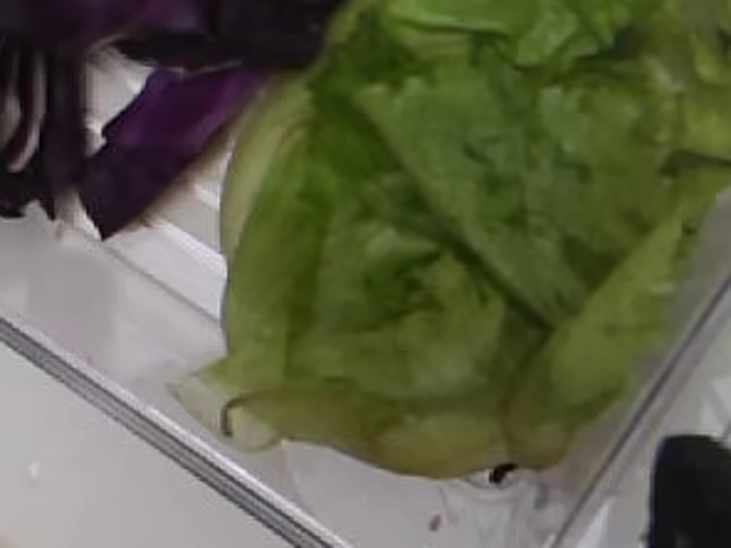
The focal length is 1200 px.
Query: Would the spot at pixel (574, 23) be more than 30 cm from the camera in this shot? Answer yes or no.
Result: No.
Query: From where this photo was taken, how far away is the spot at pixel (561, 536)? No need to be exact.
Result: 18 cm.
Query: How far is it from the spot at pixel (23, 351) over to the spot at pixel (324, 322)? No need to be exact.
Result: 8 cm.
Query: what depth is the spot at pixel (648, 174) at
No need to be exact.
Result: 19 cm.
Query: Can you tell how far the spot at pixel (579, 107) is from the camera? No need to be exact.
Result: 20 cm.
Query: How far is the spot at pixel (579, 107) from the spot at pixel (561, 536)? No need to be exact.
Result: 7 cm.
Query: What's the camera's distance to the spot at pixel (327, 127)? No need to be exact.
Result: 22 cm.
